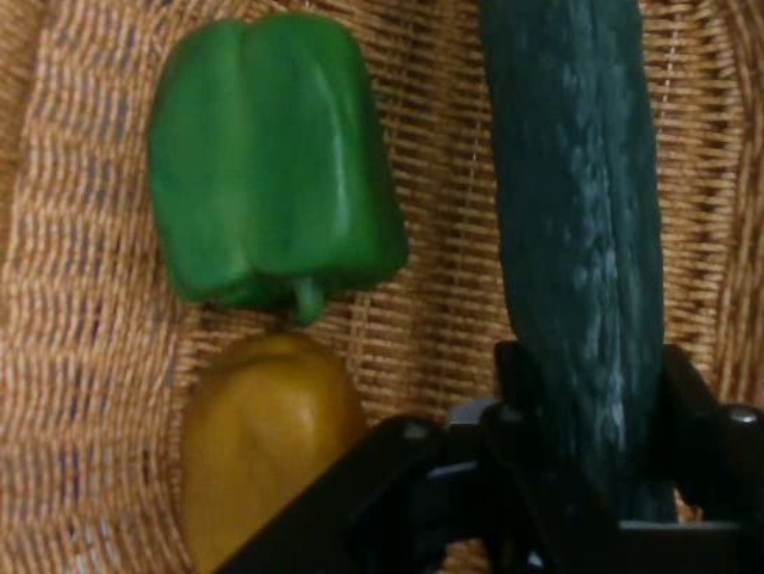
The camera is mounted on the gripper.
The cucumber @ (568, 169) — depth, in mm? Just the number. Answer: 152
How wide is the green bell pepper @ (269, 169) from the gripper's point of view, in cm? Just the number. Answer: 6.6
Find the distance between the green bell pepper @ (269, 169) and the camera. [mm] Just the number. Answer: 226
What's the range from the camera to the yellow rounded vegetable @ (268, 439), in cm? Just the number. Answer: 23.2
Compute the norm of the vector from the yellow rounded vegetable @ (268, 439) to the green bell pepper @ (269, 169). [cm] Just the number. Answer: 7.4
